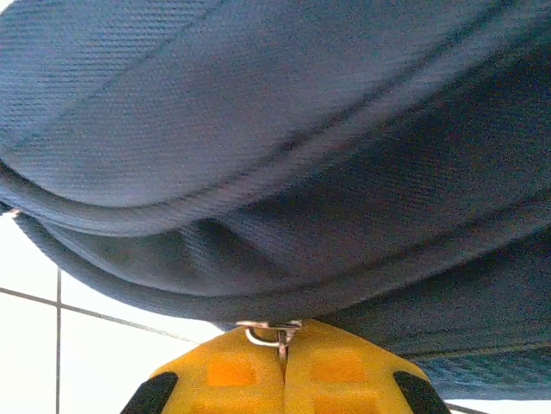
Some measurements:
How far off is the spot at pixel (87, 292) from whoever took this picture? Answer: 193 mm
Work out how far the spot at pixel (134, 373) is from the camera's viewpoint. Answer: 195 mm
If you stretched a string from the spot at pixel (87, 292) straight to the spot at pixel (399, 368), how long would it be? Answer: 185 mm
The spot at pixel (399, 368) — depth? Answer: 63 mm
